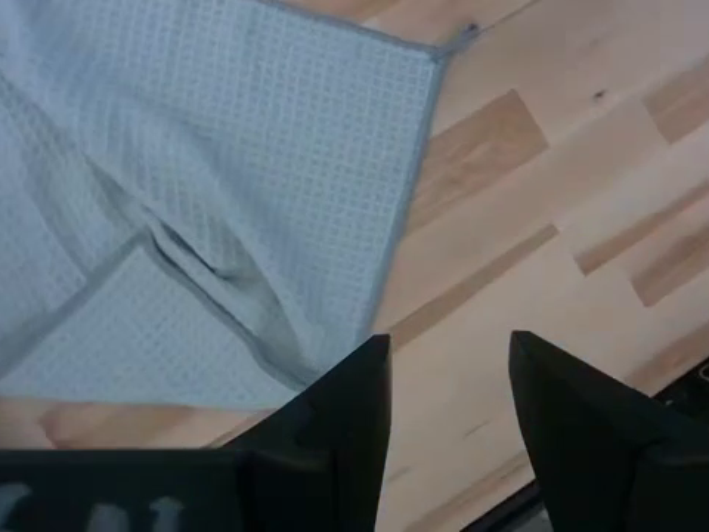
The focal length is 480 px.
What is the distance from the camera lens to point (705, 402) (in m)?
0.286

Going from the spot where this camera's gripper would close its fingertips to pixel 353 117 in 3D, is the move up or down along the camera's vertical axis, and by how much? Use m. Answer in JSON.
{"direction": "up", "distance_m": 0.116}

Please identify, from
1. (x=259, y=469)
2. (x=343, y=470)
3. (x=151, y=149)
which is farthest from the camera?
(x=151, y=149)

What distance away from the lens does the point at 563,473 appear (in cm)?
7.5

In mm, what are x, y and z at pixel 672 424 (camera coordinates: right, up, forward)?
(42, -21, 59)

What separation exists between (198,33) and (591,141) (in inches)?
10.45

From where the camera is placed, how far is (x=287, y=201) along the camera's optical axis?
1.025 feet

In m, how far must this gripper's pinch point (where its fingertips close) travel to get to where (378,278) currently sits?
0.205

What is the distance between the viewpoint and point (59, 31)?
31.4 cm

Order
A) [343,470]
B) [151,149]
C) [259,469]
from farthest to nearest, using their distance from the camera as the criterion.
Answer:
[151,149], [343,470], [259,469]

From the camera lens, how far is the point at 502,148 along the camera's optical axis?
1.022 feet

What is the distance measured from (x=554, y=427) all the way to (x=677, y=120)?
12.89 inches

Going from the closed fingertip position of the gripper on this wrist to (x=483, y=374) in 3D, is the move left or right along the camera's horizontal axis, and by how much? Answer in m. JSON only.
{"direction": "right", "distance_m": 0.065}

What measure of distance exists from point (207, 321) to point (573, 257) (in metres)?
0.243

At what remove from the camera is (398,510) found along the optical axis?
31.4 centimetres

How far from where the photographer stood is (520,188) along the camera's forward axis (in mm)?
312

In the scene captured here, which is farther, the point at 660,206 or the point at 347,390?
the point at 660,206

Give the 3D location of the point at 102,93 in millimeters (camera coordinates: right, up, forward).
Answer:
(-152, 105, 308)

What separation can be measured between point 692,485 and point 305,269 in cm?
27.6

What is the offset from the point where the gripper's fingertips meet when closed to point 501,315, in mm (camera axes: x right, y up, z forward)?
(77, -13, 204)

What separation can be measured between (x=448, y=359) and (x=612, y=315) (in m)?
0.118

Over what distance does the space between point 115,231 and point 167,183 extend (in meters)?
0.045

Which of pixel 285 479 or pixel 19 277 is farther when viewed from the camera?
pixel 19 277

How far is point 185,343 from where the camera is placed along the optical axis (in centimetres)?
31.1

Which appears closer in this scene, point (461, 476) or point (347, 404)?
point (347, 404)

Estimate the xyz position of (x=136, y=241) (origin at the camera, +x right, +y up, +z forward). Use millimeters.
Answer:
(-135, 15, 313)

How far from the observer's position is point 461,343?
312 millimetres
